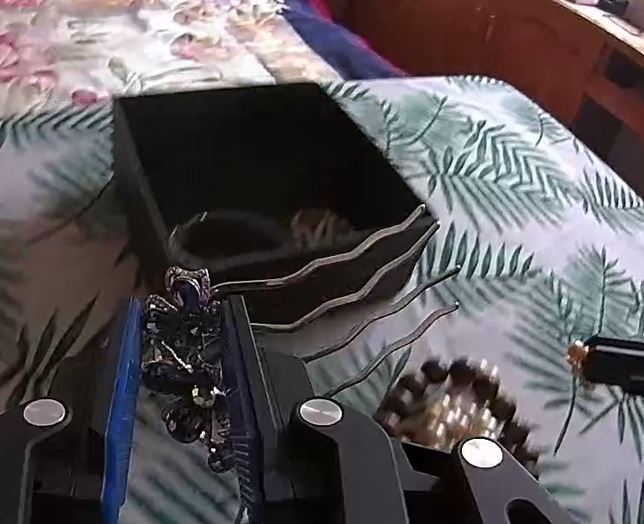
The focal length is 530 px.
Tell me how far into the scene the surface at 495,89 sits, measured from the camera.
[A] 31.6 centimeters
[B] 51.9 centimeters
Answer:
[B] 51.9 centimeters
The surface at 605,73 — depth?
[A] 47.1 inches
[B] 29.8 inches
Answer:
[A] 47.1 inches
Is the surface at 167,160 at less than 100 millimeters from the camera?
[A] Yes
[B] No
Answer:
[B] No
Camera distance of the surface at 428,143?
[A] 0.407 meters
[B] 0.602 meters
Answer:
[A] 0.407 meters
